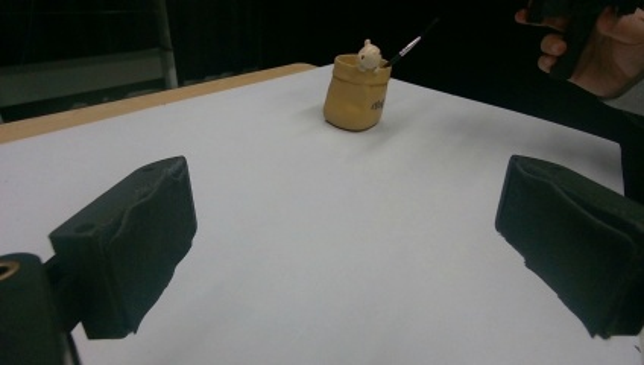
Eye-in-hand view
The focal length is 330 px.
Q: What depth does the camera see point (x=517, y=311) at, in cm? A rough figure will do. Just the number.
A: 21
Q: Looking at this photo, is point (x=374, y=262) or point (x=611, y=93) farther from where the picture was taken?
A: point (x=611, y=93)
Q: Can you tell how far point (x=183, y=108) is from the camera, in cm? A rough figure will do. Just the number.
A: 43
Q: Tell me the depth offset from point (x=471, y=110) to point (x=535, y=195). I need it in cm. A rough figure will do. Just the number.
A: -46
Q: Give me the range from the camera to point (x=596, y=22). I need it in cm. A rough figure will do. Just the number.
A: 34
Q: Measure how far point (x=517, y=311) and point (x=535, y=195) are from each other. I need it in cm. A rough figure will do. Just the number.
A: 17
